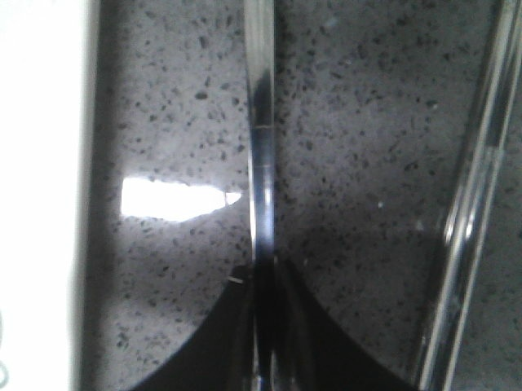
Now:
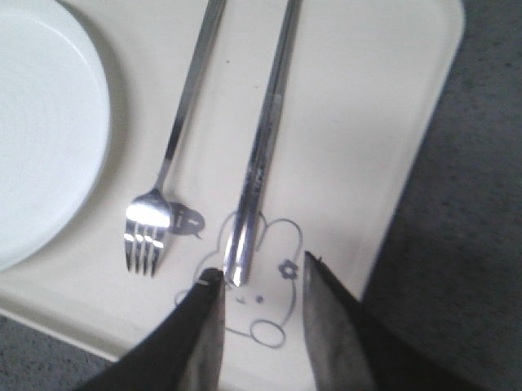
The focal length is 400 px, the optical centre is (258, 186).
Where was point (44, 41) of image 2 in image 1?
out of view
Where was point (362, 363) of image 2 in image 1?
on the gripper
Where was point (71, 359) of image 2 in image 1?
out of view
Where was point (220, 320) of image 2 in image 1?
on the gripper
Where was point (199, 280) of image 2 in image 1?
on the gripper
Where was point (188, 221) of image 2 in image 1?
out of view
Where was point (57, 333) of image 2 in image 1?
out of view
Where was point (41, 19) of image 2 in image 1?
out of view
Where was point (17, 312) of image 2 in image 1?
out of view
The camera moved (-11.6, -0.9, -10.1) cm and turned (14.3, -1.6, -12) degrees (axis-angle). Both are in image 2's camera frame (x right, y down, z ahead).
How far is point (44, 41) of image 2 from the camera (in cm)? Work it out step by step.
Same point in image 1: out of view, so can't triangulate
Depth ≈ 25.0 cm
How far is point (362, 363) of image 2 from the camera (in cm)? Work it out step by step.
Same point in image 1: it moves with the camera, so can't triangulate
Depth ≈ 6.8 cm
